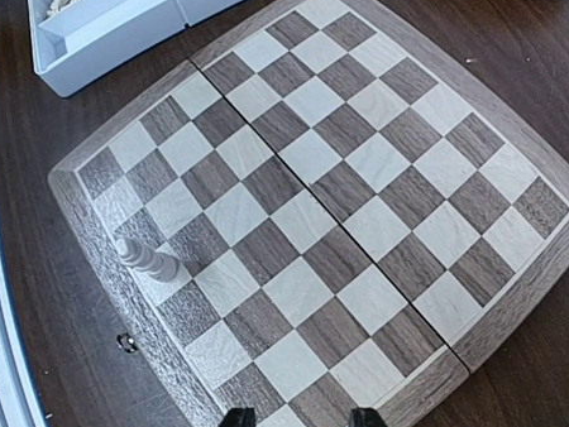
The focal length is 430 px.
How far away does pixel (209, 202) sit from the point where this was shot?

0.266 m

How far into the scene is pixel (324, 149), counting from the camera?

0.265 m

How far does pixel (62, 180) lie from the point of view of this shot?

0.291 m

Which is the far one, pixel (522, 60) or pixel (524, 201)?

Pixel (522, 60)

What's the depth to pixel (1, 360)?

0.278 m

